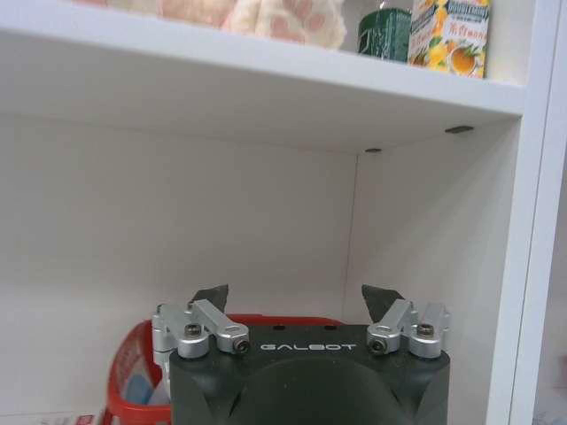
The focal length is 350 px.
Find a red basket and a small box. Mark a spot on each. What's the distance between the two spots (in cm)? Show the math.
Red basket: at (136, 345), depth ≈ 34.7 cm
Small box: at (449, 28), depth ≈ 23.8 cm
Offset across the image ≈ 37.0 cm
Depth offset = 34.7 - 23.8 = 10.9 cm
Straight-line distance = sqrt(offset across the image^2 + depth offset^2) = sqrt(37.0^2 + 10.9^2) = 38.6 cm
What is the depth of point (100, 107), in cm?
28.9
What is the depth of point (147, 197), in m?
0.393
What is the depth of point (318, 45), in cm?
21.4
